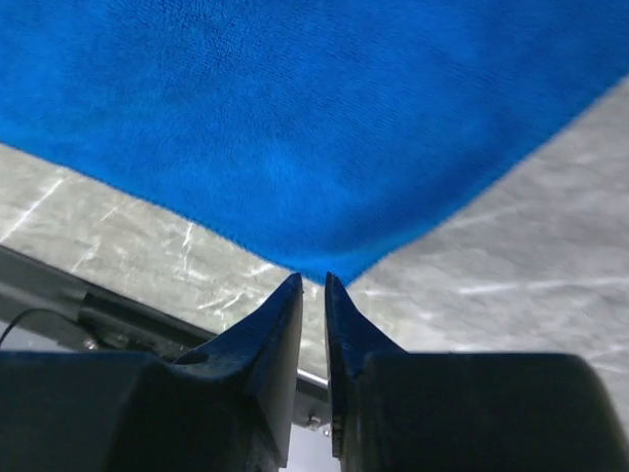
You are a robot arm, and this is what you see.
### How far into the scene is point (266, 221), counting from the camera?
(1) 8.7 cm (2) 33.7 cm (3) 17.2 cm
3

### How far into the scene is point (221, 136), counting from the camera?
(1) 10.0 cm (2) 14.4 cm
2

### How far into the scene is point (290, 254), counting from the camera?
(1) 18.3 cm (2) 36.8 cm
1

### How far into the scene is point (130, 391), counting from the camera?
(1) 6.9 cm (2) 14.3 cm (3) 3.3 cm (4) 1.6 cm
3

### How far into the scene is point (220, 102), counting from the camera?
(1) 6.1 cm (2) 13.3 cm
2

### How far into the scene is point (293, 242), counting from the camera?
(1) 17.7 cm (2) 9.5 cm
1

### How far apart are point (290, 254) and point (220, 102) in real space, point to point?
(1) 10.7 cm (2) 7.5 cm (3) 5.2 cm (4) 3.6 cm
2

